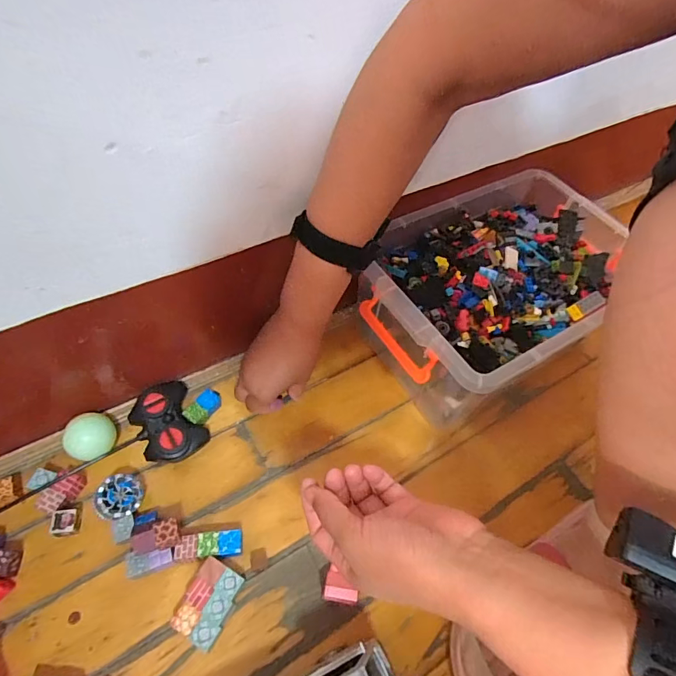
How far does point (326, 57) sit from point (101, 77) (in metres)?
0.158

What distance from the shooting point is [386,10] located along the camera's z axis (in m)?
0.329

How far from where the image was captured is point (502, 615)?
21.6 cm

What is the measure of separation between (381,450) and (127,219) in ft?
1.154

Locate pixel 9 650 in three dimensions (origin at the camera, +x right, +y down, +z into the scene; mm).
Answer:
(-285, 271, 380)

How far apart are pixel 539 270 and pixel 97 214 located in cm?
44.5

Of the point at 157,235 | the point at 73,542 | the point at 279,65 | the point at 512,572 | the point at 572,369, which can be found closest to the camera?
the point at 512,572

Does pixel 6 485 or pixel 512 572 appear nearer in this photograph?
pixel 512 572

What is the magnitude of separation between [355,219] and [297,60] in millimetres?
119

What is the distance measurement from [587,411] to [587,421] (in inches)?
0.52

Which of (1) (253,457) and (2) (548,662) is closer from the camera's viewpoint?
(2) (548,662)

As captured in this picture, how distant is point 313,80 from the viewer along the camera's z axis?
0.334 meters

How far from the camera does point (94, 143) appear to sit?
288 mm

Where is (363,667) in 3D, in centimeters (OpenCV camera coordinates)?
(1.9, 24.2, 32.2)

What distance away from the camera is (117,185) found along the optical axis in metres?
0.318

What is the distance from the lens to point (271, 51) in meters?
0.300

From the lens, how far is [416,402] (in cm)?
53.5

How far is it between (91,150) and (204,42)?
0.101 metres

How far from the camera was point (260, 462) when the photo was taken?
49.1cm

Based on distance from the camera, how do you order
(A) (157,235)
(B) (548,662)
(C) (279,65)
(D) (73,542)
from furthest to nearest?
(D) (73,542) → (A) (157,235) → (C) (279,65) → (B) (548,662)

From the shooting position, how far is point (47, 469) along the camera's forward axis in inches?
18.09

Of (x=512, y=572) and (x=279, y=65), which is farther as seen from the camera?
(x=279, y=65)

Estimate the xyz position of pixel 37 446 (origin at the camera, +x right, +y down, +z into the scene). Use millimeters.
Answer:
(-325, 117, 474)
